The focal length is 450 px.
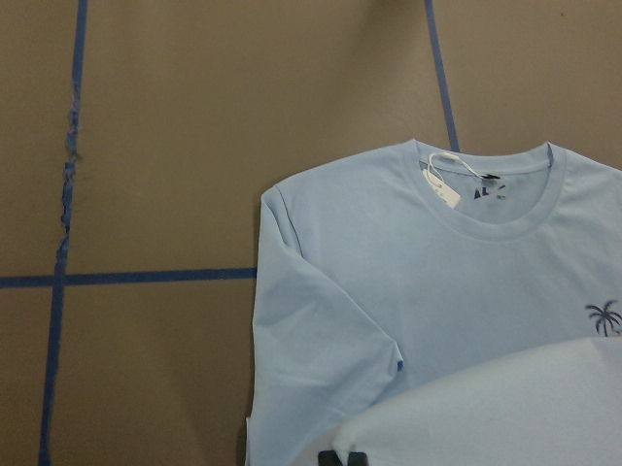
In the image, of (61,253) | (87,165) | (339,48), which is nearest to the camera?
(61,253)

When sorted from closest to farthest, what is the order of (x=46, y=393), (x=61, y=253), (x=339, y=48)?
(x=46, y=393) < (x=61, y=253) < (x=339, y=48)

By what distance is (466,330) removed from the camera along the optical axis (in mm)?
440

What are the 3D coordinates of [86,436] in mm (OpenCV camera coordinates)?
(-185, 165, 370)

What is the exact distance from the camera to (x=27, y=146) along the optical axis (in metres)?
0.432

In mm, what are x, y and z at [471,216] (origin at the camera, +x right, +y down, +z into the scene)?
(169, -21, 477)

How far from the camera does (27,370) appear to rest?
0.378 metres

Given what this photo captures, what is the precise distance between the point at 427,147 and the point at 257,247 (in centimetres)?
21.6

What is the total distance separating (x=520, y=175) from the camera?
500 mm

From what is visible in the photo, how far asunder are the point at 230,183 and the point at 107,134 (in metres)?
0.130

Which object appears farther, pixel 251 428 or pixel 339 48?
pixel 339 48

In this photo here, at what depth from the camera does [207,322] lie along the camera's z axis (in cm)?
40.9

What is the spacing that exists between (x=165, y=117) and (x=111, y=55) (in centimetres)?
9.2

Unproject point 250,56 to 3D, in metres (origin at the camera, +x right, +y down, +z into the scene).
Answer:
(-0.067, -0.196, 0.495)

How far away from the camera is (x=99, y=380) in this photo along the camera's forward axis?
38.3 cm

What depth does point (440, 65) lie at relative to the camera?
0.528 m

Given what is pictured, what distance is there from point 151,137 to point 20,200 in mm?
132

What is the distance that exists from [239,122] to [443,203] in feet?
0.754

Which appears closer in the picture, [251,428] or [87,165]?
[251,428]

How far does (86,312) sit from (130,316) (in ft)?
0.123

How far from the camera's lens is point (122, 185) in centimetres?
43.4

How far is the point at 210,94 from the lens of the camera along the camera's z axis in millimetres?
475
